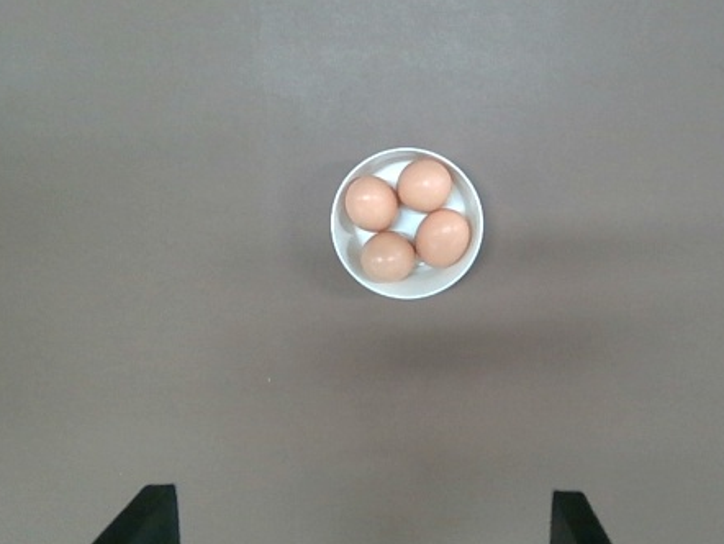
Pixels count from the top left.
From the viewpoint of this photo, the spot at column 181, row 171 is 55.4 centimetres away.
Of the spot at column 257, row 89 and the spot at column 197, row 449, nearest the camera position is the spot at column 257, row 89.
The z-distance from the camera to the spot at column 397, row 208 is 50.3 centimetres.
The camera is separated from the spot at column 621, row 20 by 48.2 centimetres.
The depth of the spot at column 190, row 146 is 54.9 centimetres.
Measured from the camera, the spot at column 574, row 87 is 49.7 centimetres away.
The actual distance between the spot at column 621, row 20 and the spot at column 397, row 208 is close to 23.1 centimetres.
